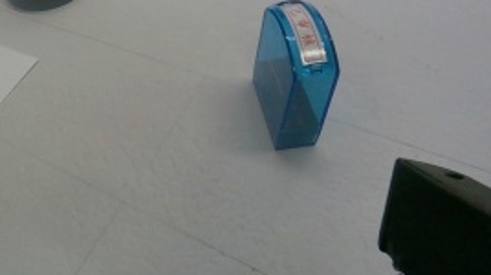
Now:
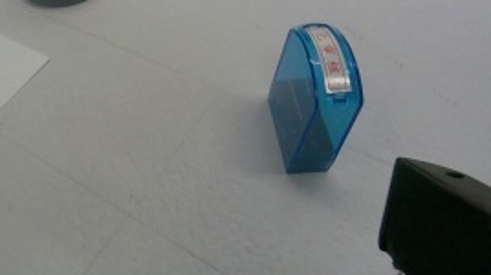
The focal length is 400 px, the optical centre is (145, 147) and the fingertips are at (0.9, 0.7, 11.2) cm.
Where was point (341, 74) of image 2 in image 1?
[316, 46]
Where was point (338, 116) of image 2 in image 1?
[317, 88]
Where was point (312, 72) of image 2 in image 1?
[288, 48]
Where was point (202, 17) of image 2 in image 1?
[184, 8]
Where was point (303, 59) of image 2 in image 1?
[279, 36]
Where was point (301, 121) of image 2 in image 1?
[283, 98]
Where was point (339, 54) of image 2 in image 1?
[313, 27]
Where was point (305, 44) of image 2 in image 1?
[279, 21]
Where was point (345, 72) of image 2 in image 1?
[319, 44]
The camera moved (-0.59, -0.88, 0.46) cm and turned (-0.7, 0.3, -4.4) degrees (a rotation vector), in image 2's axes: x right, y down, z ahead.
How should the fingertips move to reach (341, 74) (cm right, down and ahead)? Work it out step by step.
Same point in image 1: (316, 46)
Lens distortion: small
Without the rotation = (316, 46) rotated by (0.7, -0.3, 4.4) degrees = (321, 54)
Parallax in x = 321 − 341 = -20 px
Pixels from centre = 321 − 145 = 176 px
Depth = (focal length × move right − pixels from centre × move ahead) ÷ parallax = (400 × (-0.59) − 176 × 0.46) ÷ (-20) = (-236 − 80.96) ÷ (-20) = -316.96 ÷ (-20) = 15.8 cm
Right of the camera = (x − centre x) × depth ÷ focal length = (341 − 145) × 15.8 ÷ 400 = 7.7 cm
Down from the camera = (y − centre y) × depth ÷ focal length = (74 − 147) × 15.8 ÷ 400 = -2.9 cm
From the fingertips = (right, down, depth) − fingertips = (7.7, -2.9, 15.8) − (0.9, 0.7, 11.2) = (6.8, -3.6, 4.6) cm
Between the fingers? no
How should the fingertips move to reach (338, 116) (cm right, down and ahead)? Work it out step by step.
Same point in image 1: (317, 88)
Lens distortion: small
Without the rotation = (317, 88) rotated by (0.7, -0.3, 4.4) degrees = (319, 96)
Parallax in y = 96 − 116 = -20 px
Pixels from centre = 96 − 147 = -51 px
Depth = (focal length × move down − pixels from centre × move ahead) ÷ parallax = (400 × (-0.88) − (-51) × 0.46) ÷ (-20) = (-352 − (-23.46)) ÷ (-20) = -328.54 ÷ (-20) = 16.4 cm
Right of the camera = (x − centre x) × depth ÷ focal length = (338 − 145) × 16.4 ÷ 400 = 7.9 cm
Down from the camera = (y − centre y) × depth ÷ focal length = (116 − 147) × 16.4 ÷ 400 = -1.3 cm
From the fingertips = (right, down, depth) − fingertips = (7.9, -1.3, 16.4) − (0.9, 0.7, 11.2) = (7.0, -2.0, 5.2) cm
Between the fingers? no
